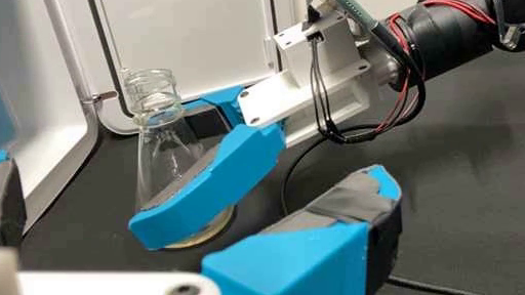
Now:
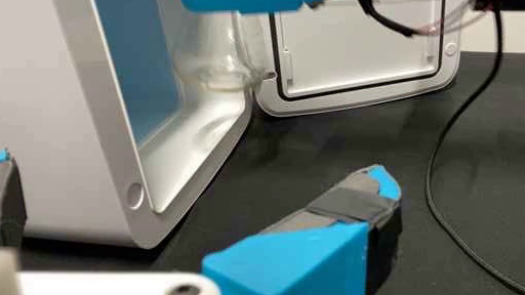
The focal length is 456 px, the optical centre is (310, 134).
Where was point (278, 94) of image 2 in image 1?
[122, 112]
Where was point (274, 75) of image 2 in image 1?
[115, 94]
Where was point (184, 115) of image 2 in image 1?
[21, 144]
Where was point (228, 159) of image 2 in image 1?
[71, 181]
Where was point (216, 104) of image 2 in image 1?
[58, 129]
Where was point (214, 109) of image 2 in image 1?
[55, 134]
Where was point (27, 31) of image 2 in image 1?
out of view
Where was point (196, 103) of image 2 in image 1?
[34, 130]
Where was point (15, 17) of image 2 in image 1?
out of view
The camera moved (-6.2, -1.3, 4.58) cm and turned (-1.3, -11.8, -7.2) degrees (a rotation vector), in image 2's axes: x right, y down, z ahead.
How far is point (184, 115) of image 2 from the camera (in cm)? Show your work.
Match in image 1: (21, 144)
Lens distortion: too large to triangulate
Depth by eye ~ 51.7 cm
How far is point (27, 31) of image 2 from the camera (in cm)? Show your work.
Match in image 1: out of view, so can't triangulate
Depth by eye ~ 25.4 cm
